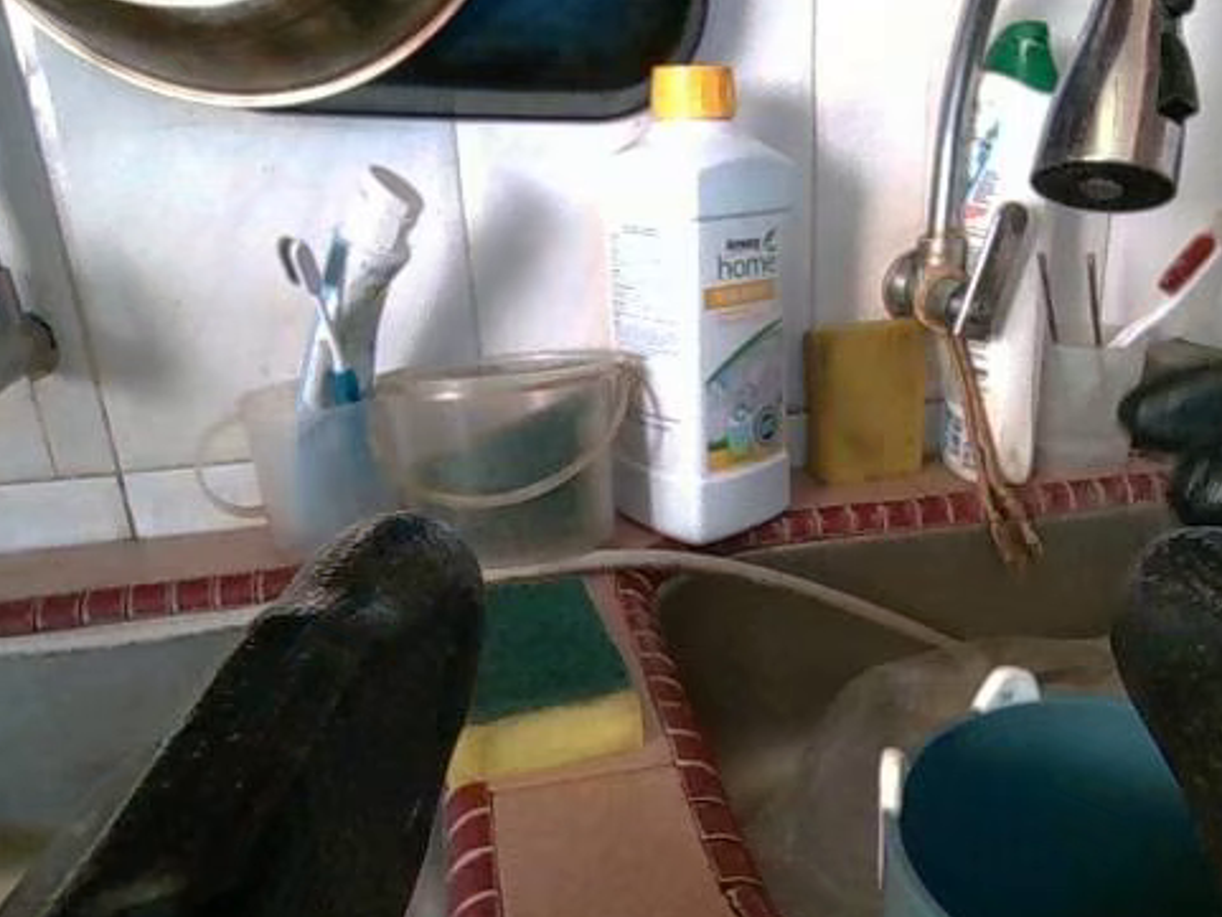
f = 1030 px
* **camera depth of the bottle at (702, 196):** 17.8 in
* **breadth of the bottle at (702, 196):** 3.3 in
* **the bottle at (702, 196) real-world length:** 8.7 in
